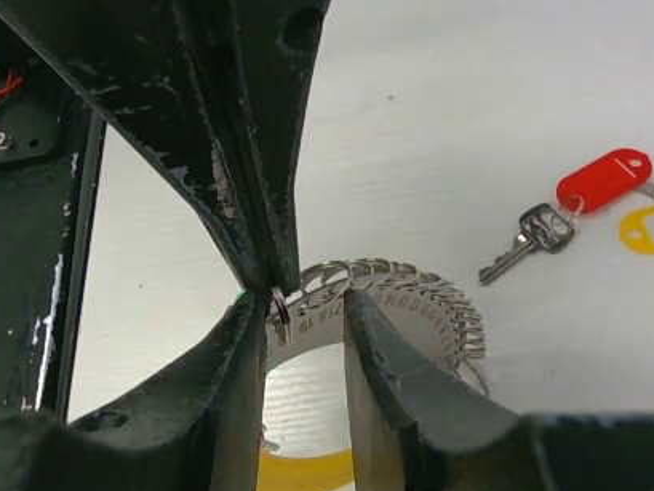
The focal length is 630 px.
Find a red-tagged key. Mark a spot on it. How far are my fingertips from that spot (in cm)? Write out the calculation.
Where the fingertips would meet: at (305, 301), depth ~ 14.9 cm
Red-tagged key: at (621, 171), depth ~ 29.7 cm
Forward = object depth - fingertip depth = 29.7 - 14.9 = 14.8 cm
Right of the fingertips ~ 14.9 cm
Down from the fingertips ~ -4.5 cm
Straight-line distance = sqrt(forward**2 + right**2 + down**2) = sqrt(14.8**2 + 14.9**2 + (-4.5)**2) = 21.5 cm
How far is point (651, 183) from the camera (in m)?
0.294
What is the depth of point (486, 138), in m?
0.325
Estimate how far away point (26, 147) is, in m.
0.376
